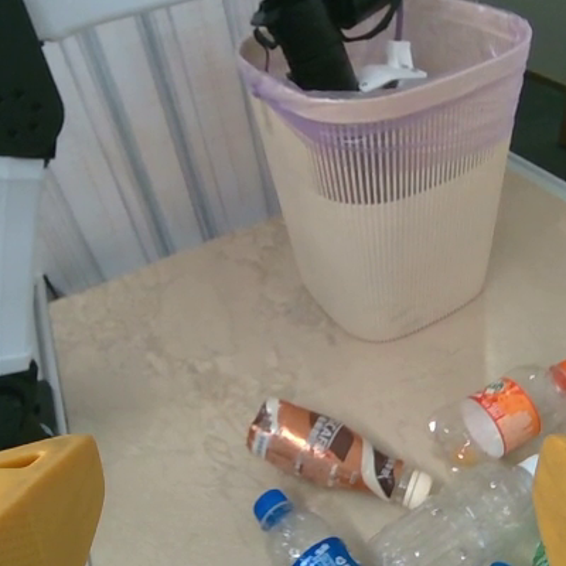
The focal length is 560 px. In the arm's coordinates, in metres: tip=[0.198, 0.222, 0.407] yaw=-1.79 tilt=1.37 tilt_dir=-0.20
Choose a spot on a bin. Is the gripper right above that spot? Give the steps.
Bin: pixel (388, 177)
Where the gripper would land: below the image
Error right in the image ≈ 0.044 m
Error up in the image ≈ 0.372 m
Image right, in the arm's axes = (cos(yaw), sin(yaw)) = (cos(-1.79), sin(-1.79)) = (-0.217, -0.976)
Image up, in the arm's axes = (-sin(yaw), cos(yaw)) = (0.976, -0.217)
Move = error right × image right + error up × image up = 0.044 × (-0.217, -0.976) + 0.372 × (0.976, -0.217) = (0.354, -0.124) m
New position = tip + move = (0.198, 0.222) + (0.354, -0.124) = (0.552, 0.098) m
Distance to move = √(0.354² + (-0.124)²) = 0.375 m
Lined up (within 0.02 m)? 0.375 ≥ 0.02, so no
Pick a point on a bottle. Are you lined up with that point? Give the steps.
Bottle: pixel (504, 415)
Where the gripper would land: below the image
Error right in the image ≈ 0.127 m
Error up in the image ≈ 0.240 m
Image right, in the arm's axes = (cos(yaw), sin(yaw)) = (cos(-1.79), sin(-1.79)) = (-0.217, -0.976)
Image up, in the arm's axes = (-sin(yaw), cos(yaw)) = (0.976, -0.217)
Move = error right × image right + error up × image up = 0.127 × (-0.217, -0.976) + 0.240 × (0.976, -0.217) = (0.207, -0.176) m
New position = tip + move = (0.198, 0.222) + (0.207, -0.176) = (0.405, 0.046) m
Distance to move = √(0.207² + (-0.176)²) = 0.272 m
Lined up (within 0.02 m)? 0.272 ≥ 0.02, so no
